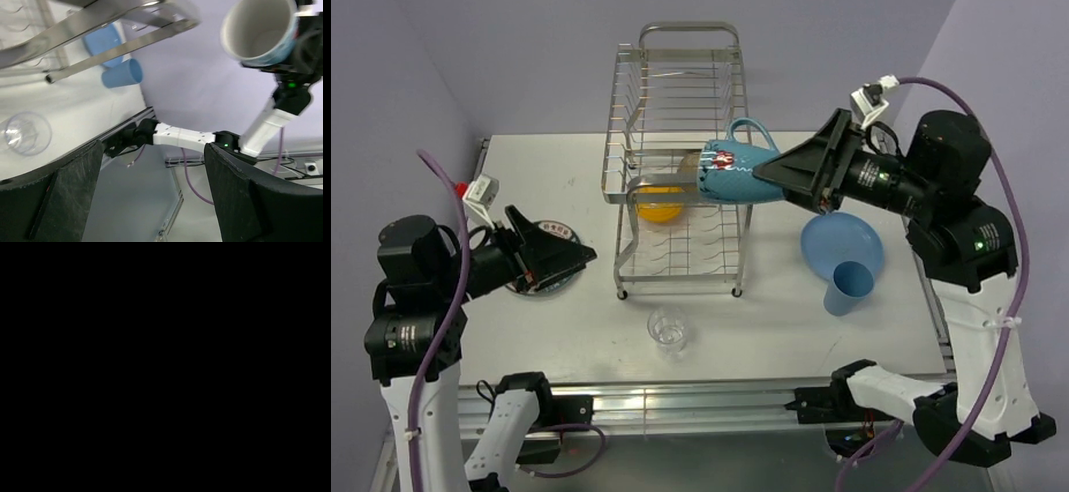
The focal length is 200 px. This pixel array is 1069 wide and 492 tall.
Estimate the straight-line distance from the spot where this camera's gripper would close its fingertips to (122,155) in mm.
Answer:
602

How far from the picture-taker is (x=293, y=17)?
219 millimetres

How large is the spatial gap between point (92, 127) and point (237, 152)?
0.45 metres

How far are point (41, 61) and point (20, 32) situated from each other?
0.242 ft

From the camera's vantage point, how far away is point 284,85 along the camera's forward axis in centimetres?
42.5

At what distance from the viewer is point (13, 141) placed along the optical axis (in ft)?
1.37

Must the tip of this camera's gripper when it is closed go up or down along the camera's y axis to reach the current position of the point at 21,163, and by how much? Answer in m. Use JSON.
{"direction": "down", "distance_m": 0.071}

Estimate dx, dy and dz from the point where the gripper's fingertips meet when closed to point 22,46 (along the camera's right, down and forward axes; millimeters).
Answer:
(-147, -102, 67)

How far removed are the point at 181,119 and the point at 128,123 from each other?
28.6 centimetres

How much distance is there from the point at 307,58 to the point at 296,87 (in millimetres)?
114

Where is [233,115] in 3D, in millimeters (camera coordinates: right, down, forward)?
(319, -29, 859)

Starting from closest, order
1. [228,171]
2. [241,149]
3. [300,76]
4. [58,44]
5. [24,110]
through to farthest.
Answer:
[228,171] < [58,44] < [300,76] < [24,110] < [241,149]

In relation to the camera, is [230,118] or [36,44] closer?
[36,44]

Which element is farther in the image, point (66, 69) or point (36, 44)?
point (66, 69)

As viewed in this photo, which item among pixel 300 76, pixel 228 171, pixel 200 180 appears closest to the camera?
pixel 228 171

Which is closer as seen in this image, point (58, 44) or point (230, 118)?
point (58, 44)

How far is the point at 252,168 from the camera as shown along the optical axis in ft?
0.31

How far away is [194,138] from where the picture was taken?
2.051ft

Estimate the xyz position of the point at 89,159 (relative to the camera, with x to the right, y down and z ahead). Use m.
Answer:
(-0.045, 0.023, 0.123)

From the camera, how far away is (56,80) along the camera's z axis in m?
0.51

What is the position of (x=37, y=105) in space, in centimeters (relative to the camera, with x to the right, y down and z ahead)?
(-29.9, -4.1, 47.6)

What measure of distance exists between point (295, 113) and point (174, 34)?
333mm

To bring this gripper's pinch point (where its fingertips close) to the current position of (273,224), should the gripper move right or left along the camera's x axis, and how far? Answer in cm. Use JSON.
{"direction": "right", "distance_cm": 4.1}

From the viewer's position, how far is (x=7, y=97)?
421mm

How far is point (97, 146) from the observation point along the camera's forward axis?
14.0 centimetres

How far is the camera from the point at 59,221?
88 mm

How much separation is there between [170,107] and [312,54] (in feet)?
2.19
